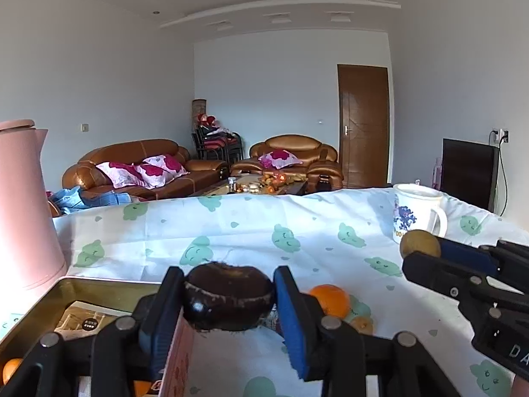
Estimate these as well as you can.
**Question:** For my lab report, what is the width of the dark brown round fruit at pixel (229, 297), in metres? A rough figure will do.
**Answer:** I'd estimate 0.04 m.

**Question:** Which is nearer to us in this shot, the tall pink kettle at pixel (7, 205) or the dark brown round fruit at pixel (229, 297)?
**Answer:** The dark brown round fruit, I think.

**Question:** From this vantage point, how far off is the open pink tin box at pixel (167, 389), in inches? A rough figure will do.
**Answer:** 5 in, roughly.

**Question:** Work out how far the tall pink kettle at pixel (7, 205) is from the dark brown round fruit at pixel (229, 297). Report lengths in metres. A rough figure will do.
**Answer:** My estimate is 0.30 m.

